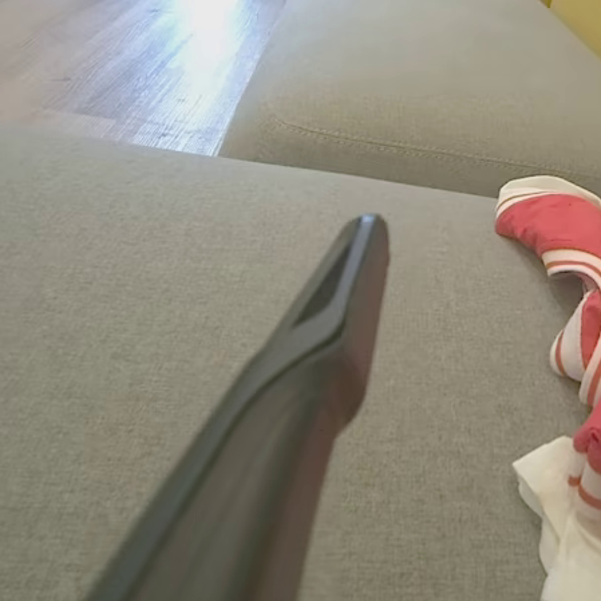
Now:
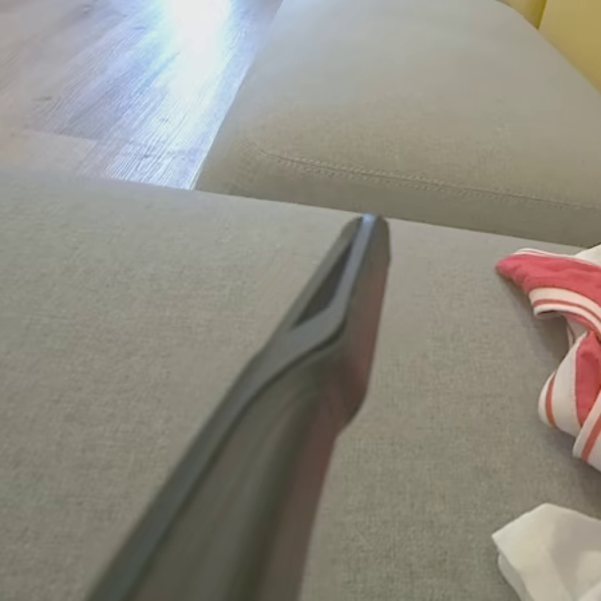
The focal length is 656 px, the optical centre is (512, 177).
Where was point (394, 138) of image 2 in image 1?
[410, 110]
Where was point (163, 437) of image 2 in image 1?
[204, 373]
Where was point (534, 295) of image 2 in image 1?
[548, 256]
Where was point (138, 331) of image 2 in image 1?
[175, 280]
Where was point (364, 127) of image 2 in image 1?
[381, 99]
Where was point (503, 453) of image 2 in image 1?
[524, 393]
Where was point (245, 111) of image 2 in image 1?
[265, 84]
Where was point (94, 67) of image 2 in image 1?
[110, 48]
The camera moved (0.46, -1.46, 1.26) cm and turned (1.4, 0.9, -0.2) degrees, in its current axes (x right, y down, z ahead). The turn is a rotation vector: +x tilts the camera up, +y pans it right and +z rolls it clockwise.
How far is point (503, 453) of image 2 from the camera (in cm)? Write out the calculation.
In image 1: (524, 393)
Lens distortion: small
With the camera's turn undone = (524, 393) rotated by (-1.4, -0.9, 0.2) degrees = (513, 411)
Disparity in y = 411 − 453 = -42 px
Pixels from centre = 411 − 177 = 234 px
Depth = (focal length × move down − pixels from centre × move ahead) / disparity = (656 × (-1.46) − 234 × 1.26) / (-42) = (-957.76 − 294.84) / (-42) = -1252.6 / (-42) = 29.8 cm
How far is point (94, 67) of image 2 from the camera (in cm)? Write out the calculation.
In image 1: (110, 48)
Lens distortion: too large to triangulate
Depth by eye ≈ 147.1 cm
